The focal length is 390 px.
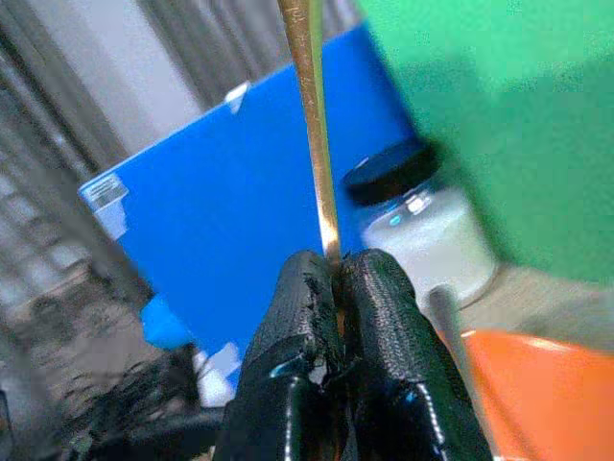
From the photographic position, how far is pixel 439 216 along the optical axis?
0.364 metres

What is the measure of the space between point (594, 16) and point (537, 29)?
0.031 m

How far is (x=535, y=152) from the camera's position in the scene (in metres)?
0.288

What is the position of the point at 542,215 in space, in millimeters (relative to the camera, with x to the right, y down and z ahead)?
(189, -8, 317)

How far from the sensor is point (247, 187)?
43.0 centimetres

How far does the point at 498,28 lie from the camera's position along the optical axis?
0.847 ft

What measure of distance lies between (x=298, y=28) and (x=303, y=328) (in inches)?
2.38

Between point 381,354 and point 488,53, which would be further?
point 488,53

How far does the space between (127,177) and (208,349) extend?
21.3 cm

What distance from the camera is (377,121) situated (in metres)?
0.442

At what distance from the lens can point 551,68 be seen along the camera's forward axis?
0.243 m

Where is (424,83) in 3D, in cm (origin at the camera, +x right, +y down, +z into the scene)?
(10.3, -12.8, 35.0)

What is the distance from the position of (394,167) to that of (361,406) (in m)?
0.306

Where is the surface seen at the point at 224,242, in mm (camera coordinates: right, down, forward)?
(-95, 18, 435)

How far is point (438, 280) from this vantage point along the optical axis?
1.223 feet

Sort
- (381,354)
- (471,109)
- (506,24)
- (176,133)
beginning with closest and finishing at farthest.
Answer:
(381,354)
(506,24)
(471,109)
(176,133)

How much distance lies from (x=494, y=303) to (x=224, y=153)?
311mm

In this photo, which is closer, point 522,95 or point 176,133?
point 522,95

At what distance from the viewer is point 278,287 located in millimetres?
82

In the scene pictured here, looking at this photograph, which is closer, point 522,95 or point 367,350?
point 367,350

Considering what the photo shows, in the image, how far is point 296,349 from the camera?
0.062 metres

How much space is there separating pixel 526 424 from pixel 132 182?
392 millimetres

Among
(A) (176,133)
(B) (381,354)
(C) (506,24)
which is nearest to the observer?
(B) (381,354)
